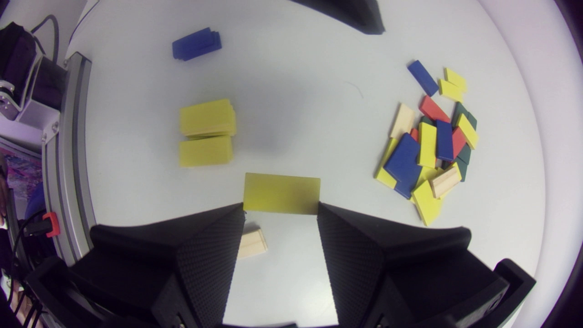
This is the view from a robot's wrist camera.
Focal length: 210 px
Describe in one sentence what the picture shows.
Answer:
A black gripper holds a yellow block above a white surface where blue, yellow, red, green and wood-coloured blocks are scattered.
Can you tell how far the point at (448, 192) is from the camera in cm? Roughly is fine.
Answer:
Estimated at 16 cm.
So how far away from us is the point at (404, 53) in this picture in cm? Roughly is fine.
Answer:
It's 19 cm away.
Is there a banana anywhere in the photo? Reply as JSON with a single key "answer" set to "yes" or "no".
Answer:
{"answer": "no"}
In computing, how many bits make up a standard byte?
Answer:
Eight bits
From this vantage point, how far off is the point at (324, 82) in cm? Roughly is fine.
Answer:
That's 18 cm.
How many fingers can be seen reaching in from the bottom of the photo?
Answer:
There are two fingers.
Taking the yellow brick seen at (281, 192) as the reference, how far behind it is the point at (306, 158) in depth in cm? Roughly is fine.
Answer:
Approximately 3 cm.
